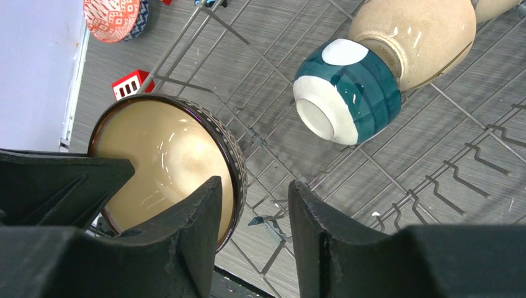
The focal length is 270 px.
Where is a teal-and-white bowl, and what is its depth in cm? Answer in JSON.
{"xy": [347, 90], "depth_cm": 23.9}
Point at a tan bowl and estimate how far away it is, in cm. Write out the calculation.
Location: (422, 34)
Endpoints: (365, 46), (471, 46)
Size in the image = 471 - 365 = 106 px
True size ≈ 9.4 cm
Distance from the camera = focal length × true size / size in the image = 270 × 9.4 / 106 = 23.9 cm
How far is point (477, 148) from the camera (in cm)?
32.7
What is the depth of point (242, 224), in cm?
44.1
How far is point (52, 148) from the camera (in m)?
0.611
